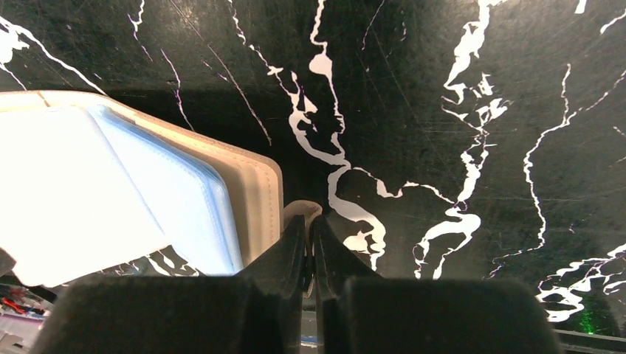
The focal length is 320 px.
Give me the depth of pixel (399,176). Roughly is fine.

0.12 m

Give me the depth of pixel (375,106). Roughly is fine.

0.10 m

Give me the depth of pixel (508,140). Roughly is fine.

0.10 m

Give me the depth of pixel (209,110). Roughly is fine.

0.12 m

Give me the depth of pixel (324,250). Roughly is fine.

0.10 m

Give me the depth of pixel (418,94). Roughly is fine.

0.10 m

